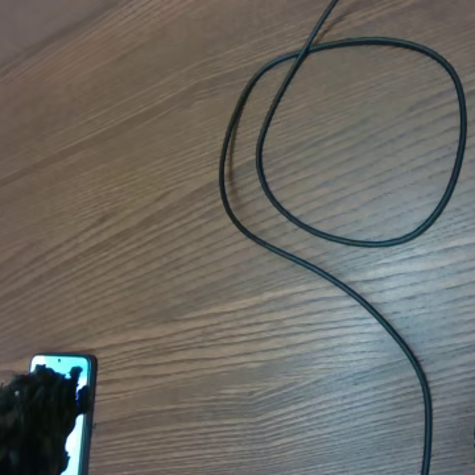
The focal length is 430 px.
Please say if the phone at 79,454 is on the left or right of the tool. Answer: left
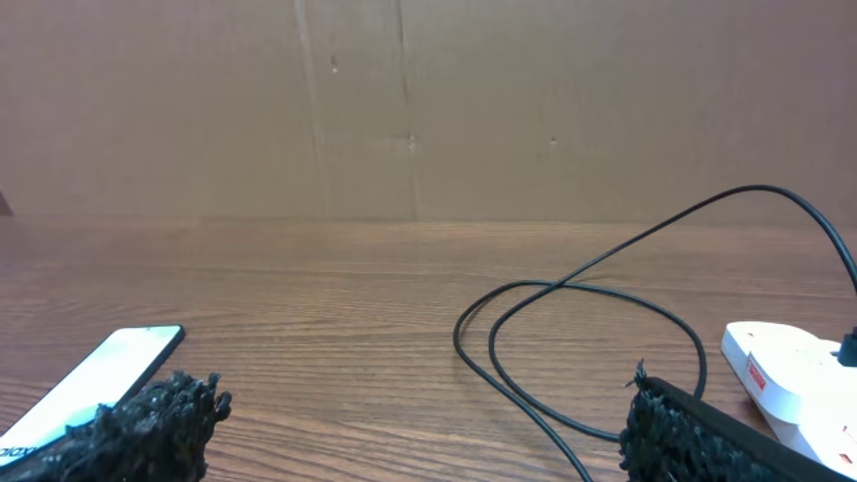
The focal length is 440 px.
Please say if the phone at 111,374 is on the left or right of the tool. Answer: left
